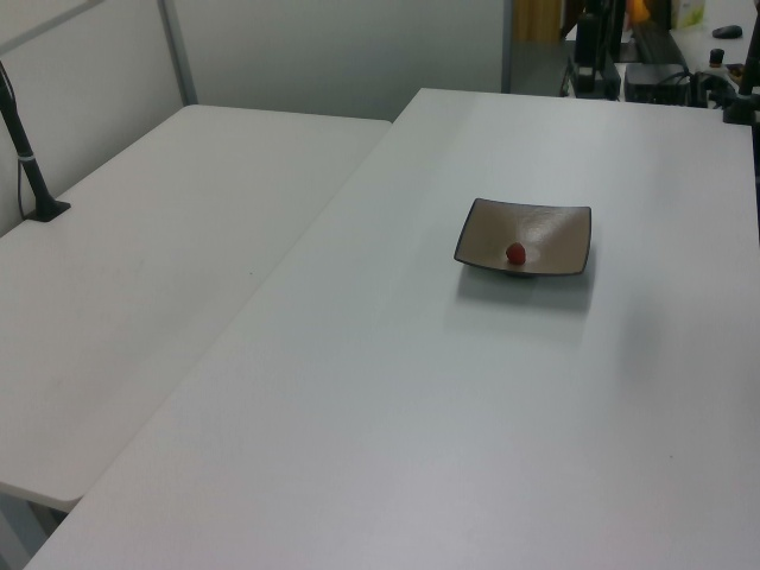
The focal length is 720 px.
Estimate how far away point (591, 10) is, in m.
0.922
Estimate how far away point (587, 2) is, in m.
0.920
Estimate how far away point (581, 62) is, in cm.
92.8
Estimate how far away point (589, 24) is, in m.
0.904
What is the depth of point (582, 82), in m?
0.958
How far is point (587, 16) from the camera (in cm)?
92.6
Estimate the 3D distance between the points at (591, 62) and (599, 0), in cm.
7.6
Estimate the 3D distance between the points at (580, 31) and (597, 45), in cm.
4.2
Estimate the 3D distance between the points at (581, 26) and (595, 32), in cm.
1.9
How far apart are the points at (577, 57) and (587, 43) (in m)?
0.021
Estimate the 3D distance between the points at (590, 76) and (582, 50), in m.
0.036
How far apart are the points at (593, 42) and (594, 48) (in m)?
0.007
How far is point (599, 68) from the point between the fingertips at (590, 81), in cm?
4.4
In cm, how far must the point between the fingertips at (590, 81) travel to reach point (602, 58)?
4.8
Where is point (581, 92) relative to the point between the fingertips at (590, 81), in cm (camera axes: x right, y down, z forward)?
-2.3, 2.5, -3.6
